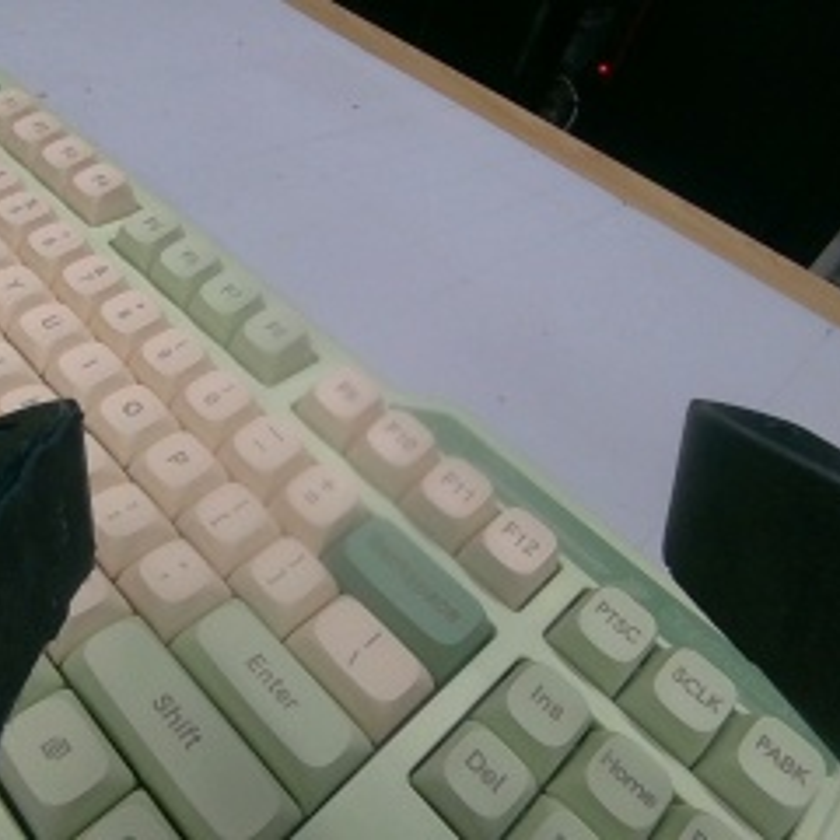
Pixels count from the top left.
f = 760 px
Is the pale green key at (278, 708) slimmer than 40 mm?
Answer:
yes
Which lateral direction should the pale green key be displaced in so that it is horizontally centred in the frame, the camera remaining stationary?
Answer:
right
